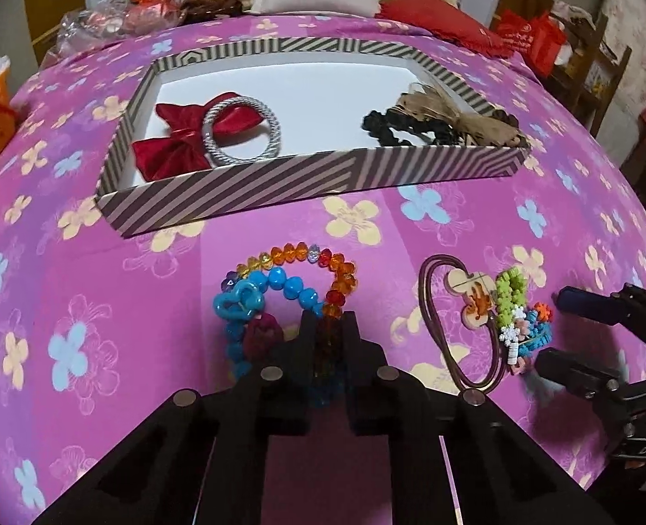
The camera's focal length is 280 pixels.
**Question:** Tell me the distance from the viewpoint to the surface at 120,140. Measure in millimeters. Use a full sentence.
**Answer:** The z-distance from the camera to the surface at 120,140 is 140 mm.

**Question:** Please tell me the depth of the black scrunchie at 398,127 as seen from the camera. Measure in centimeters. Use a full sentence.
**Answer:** Relative to the camera, the black scrunchie at 398,127 sits at a depth of 21.6 cm.

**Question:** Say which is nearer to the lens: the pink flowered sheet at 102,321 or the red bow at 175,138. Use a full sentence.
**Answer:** For the pink flowered sheet at 102,321 versus the red bow at 175,138, closer to the camera is the pink flowered sheet.

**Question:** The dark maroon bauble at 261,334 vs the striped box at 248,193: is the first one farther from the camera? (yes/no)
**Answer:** No

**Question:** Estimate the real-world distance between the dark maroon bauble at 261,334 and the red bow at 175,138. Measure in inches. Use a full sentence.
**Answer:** The red bow at 175,138 lies at a distance from the dark maroon bauble at 261,334 of about 5.3 in.

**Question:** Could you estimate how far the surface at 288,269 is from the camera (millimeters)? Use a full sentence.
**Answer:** Looking through the camera, the surface at 288,269 is about 144 mm away.

